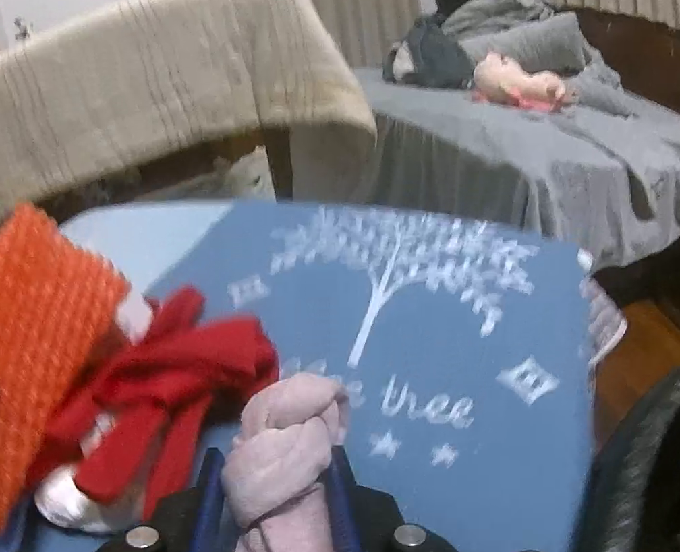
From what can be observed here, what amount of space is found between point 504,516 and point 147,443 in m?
0.14

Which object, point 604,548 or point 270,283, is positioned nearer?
point 604,548

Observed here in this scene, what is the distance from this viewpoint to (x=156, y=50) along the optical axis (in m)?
0.51

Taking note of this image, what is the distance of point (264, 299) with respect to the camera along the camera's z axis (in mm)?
272

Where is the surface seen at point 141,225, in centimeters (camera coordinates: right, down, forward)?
(-20.9, -6.1, 40.8)

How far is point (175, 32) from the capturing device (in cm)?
50.5

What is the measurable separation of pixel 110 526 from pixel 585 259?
384mm

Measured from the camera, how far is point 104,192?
2.17 meters

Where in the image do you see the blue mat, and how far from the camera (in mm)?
[443, 331], 234 mm

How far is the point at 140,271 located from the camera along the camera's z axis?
1.062ft

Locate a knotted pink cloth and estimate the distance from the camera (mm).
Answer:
[288, 439], 102 mm

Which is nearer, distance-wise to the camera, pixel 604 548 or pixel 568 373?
pixel 604 548

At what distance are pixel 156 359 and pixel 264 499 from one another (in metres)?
0.09

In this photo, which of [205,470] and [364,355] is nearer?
[205,470]

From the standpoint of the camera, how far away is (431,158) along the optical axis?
3.109 ft

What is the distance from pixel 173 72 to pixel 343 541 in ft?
2.09

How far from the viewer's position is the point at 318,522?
9.5cm

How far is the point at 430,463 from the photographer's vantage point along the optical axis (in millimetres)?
163

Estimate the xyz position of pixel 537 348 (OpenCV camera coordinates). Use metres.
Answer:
(0.115, 0.036, 0.217)
